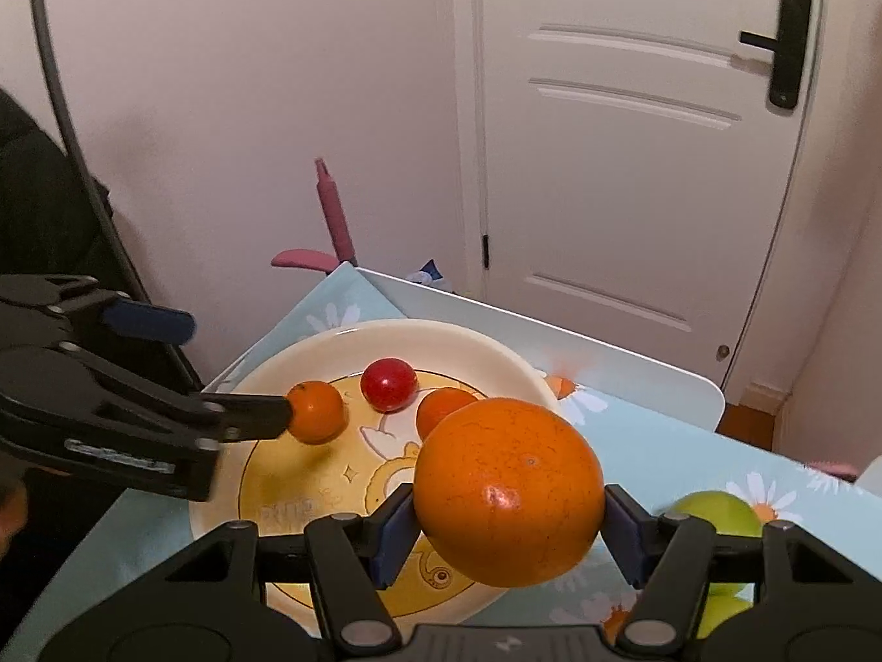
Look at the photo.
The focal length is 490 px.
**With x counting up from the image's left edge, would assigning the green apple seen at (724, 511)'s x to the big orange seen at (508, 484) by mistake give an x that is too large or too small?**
too large

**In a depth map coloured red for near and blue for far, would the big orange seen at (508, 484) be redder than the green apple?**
yes

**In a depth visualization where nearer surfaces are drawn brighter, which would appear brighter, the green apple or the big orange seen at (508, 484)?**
the big orange

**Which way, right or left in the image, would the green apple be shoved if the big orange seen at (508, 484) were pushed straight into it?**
right

